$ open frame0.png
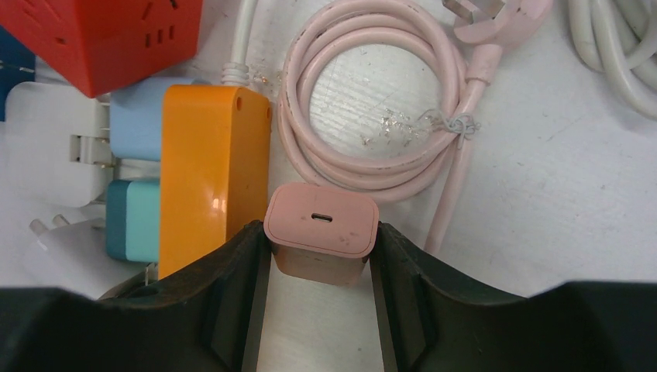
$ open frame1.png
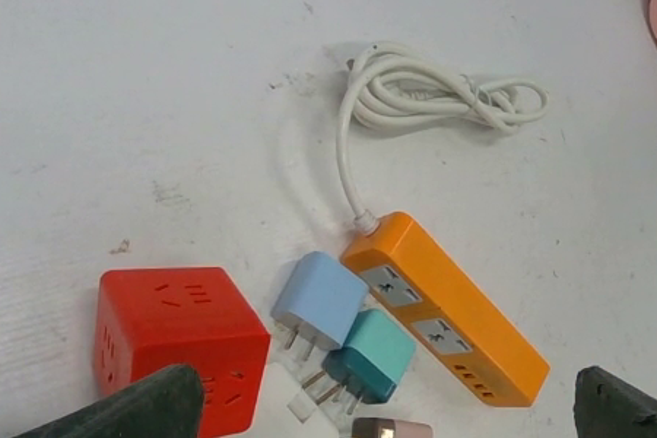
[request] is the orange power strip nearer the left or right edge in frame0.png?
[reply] Left.
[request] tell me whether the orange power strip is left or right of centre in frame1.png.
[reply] Right.
